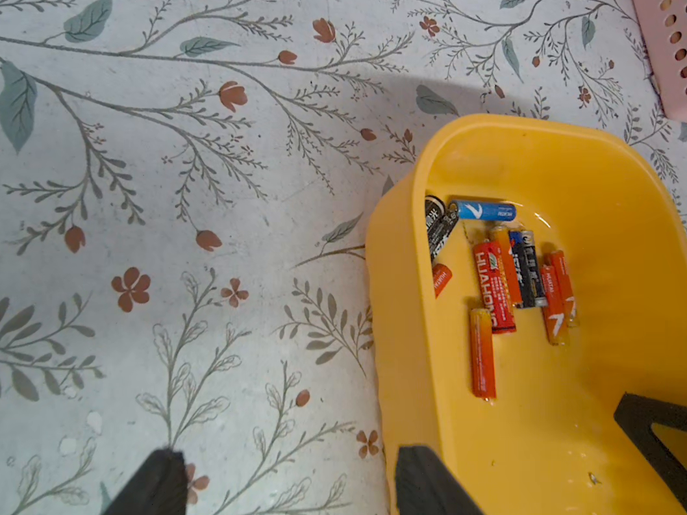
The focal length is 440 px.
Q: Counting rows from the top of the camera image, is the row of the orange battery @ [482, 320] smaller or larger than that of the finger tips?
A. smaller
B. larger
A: A
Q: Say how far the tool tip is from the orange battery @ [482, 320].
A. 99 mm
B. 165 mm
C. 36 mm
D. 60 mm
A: B
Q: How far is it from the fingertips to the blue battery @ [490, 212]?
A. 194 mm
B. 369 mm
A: A
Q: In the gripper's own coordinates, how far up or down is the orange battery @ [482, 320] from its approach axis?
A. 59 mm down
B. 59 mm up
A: A
